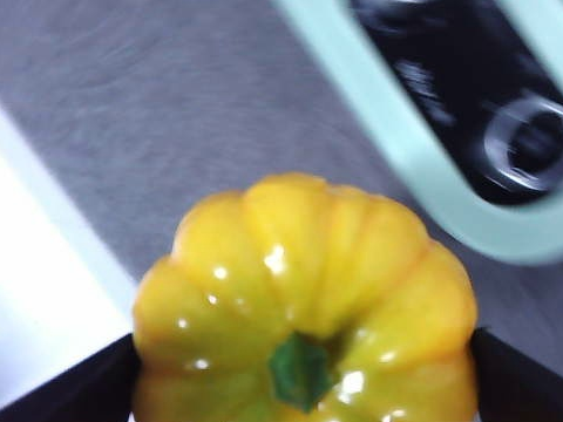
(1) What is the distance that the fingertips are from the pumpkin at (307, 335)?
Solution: About 2.6 cm from the pumpkin at (307, 335).
